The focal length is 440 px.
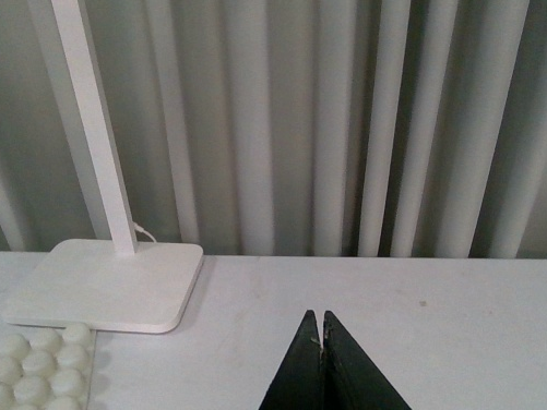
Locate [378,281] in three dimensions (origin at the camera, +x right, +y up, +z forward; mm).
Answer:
(135, -100, 558)

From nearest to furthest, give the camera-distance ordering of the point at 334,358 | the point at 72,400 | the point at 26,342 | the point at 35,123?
the point at 334,358 → the point at 72,400 → the point at 26,342 → the point at 35,123

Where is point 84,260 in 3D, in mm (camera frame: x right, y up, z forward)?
(-252, -74, 575)

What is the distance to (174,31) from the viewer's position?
515 millimetres

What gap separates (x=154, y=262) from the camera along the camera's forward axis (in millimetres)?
571

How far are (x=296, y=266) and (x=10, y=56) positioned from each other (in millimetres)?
464

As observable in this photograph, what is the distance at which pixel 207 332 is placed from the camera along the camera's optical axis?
0.48m

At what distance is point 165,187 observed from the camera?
645 mm

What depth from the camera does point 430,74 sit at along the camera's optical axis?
19.36 inches

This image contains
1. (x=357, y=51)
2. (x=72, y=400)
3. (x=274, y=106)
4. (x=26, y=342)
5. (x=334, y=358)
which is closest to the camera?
(x=334, y=358)

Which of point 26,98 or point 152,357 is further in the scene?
point 26,98

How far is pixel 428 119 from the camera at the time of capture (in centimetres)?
51.5

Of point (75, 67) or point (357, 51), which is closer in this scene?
point (75, 67)

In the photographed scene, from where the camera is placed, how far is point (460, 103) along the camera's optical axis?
525 mm

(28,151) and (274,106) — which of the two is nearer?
(274,106)

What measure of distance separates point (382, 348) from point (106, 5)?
0.51 m

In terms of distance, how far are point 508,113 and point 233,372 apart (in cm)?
44.6

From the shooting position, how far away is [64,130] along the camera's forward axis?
0.59 meters

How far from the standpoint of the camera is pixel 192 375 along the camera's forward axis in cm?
42.4

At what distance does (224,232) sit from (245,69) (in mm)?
256

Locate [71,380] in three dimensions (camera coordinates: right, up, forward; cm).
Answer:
(-18.7, -16.3, 39.3)

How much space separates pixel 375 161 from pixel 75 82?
35.7 cm

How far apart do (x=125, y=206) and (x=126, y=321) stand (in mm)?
148
